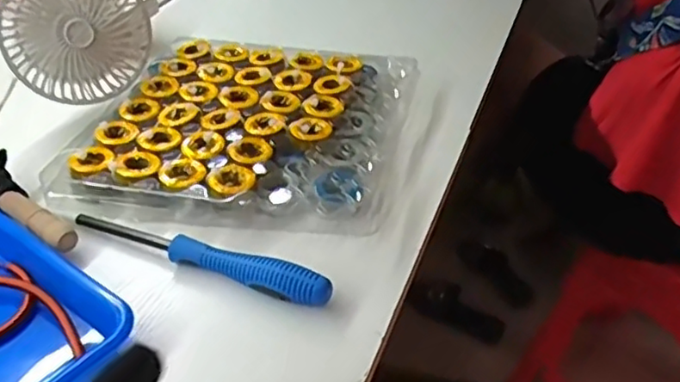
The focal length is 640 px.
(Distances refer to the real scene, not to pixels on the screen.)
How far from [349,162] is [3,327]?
12.17 inches

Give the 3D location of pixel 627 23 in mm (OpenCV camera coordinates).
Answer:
(401, -234, 895)

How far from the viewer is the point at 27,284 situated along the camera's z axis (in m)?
0.48

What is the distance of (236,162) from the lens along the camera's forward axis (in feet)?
1.88

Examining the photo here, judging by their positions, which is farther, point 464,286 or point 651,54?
point 464,286

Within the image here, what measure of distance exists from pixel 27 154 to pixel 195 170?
20.8 centimetres

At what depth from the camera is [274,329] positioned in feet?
1.57

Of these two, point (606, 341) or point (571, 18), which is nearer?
point (571, 18)

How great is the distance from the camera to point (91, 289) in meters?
0.47

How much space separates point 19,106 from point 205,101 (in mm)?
226

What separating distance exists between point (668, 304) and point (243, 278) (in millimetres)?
721

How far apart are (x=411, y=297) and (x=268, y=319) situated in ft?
3.21

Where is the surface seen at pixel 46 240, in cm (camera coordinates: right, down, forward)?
(-23.9, 4.0, 52.2)

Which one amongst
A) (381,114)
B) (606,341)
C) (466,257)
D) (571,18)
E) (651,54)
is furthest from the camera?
(466,257)

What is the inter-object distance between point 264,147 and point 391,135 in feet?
0.42

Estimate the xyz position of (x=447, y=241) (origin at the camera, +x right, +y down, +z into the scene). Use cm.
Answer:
(25.2, 11.8, 150.7)

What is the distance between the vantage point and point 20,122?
0.69 meters

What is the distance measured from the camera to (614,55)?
0.92 m

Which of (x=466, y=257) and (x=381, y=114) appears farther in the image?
(x=466, y=257)

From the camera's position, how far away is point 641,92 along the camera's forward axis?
0.87 meters

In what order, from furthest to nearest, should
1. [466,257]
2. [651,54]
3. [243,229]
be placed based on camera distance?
[466,257], [651,54], [243,229]

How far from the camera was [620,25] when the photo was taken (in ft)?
2.98

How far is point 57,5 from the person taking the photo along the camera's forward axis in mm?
657
